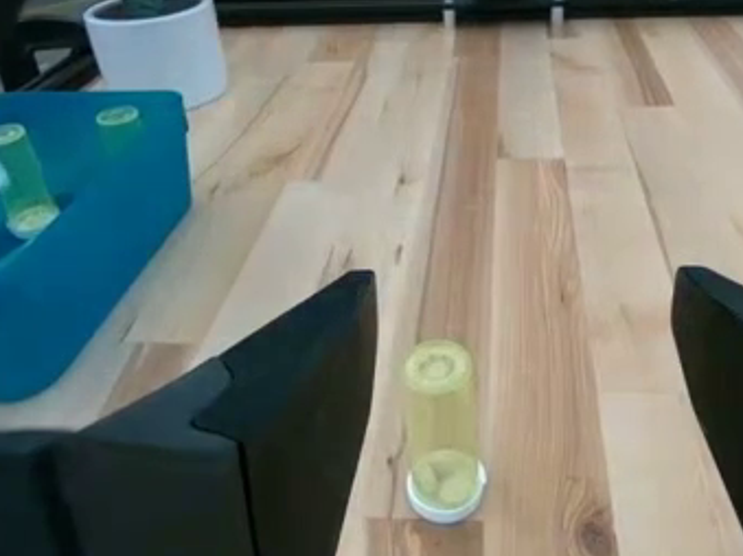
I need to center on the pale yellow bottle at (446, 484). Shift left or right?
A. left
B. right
A
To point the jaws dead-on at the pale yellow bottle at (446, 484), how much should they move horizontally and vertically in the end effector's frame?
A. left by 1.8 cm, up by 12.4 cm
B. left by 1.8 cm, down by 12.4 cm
B
